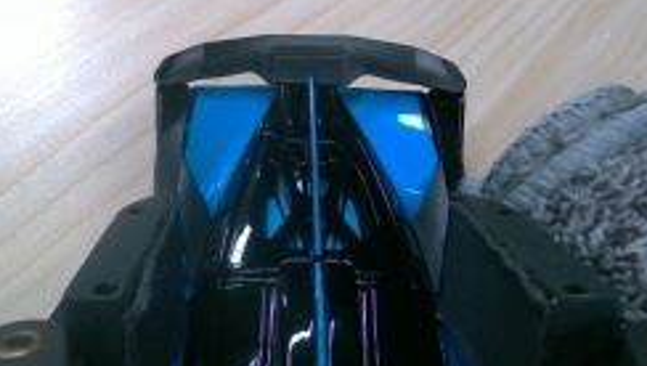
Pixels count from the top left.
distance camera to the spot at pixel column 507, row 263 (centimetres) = 7.7
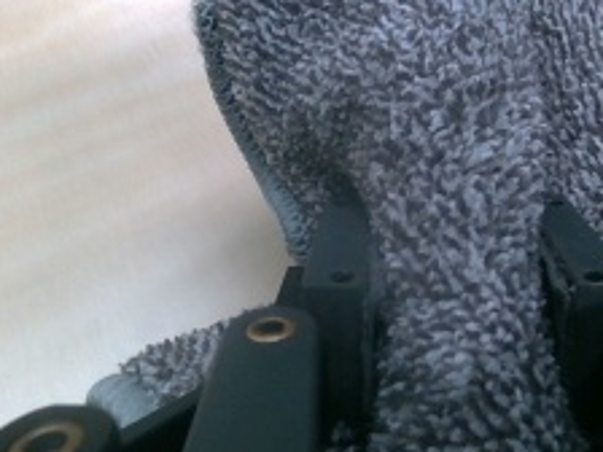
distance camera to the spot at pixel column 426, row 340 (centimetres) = 7.1
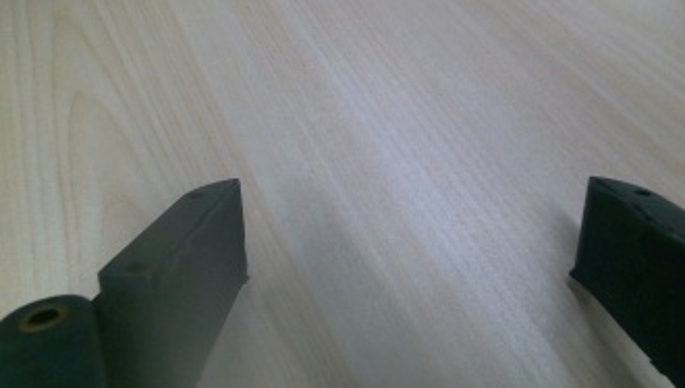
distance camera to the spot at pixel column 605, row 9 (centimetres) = 12.9
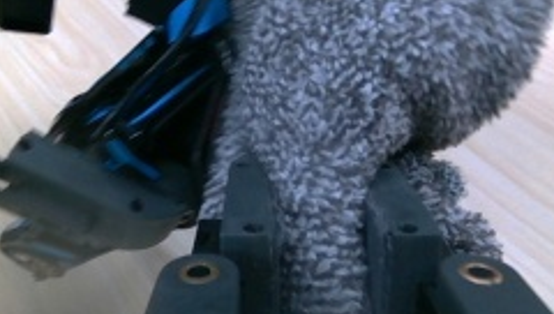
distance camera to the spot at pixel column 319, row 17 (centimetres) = 8.9
